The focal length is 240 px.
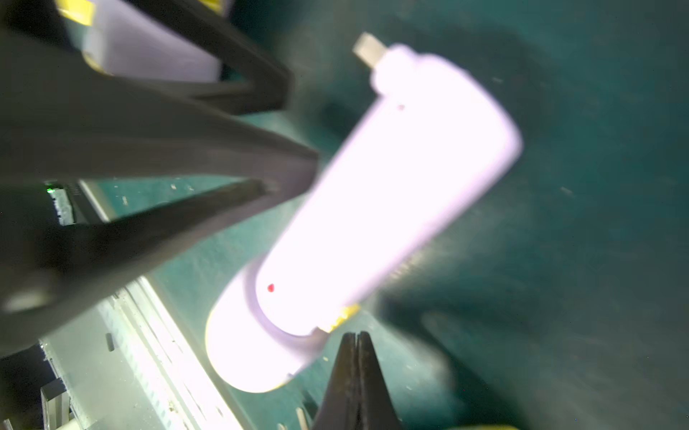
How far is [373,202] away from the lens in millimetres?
63

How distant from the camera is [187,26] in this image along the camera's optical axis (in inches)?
2.79

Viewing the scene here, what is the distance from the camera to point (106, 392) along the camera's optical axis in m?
0.34

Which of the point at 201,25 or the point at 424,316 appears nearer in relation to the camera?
the point at 201,25

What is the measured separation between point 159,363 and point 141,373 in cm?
5.4

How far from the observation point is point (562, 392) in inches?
3.17

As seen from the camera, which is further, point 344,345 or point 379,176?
point 344,345

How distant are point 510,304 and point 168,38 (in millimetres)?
156

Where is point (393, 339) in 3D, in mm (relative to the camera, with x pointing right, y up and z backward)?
(18, -54, -108)

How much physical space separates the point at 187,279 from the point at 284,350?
0.15m

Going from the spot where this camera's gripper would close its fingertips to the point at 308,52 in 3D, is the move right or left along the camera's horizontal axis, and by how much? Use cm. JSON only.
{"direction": "left", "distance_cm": 2.0}

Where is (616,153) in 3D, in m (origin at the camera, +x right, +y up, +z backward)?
(0.071, 0.014, -0.065)

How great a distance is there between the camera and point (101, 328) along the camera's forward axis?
30.2 cm

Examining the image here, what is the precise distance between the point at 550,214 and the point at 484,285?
0.03 metres

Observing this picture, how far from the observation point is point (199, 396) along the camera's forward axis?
207 mm

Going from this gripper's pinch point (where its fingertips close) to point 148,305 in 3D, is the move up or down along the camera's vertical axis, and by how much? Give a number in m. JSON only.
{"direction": "down", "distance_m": 0.032}

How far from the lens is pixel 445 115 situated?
2.17 inches

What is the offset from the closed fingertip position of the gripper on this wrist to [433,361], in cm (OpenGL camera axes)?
(3.3, -0.8, -0.5)

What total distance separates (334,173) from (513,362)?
0.290ft

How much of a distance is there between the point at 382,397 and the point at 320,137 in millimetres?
91

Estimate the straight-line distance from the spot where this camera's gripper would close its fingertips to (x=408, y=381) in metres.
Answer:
0.03

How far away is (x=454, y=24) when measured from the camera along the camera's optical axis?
77 mm

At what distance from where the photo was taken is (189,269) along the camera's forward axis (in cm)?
18.4

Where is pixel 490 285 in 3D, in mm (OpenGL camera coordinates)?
(48, -25, -85)

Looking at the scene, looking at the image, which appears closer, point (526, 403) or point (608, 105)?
point (608, 105)
